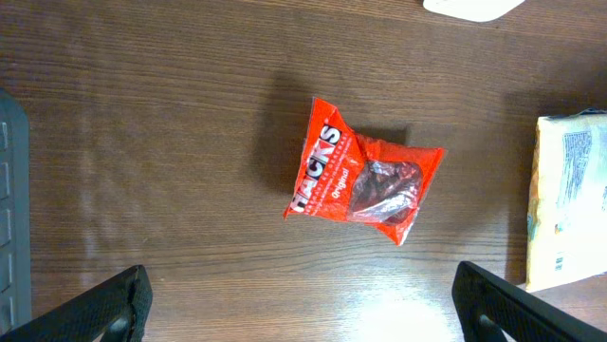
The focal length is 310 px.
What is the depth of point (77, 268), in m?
0.298
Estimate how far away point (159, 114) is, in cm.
29.6
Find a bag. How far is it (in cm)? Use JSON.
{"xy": [365, 176], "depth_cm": 30.4}
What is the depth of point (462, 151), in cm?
36.0
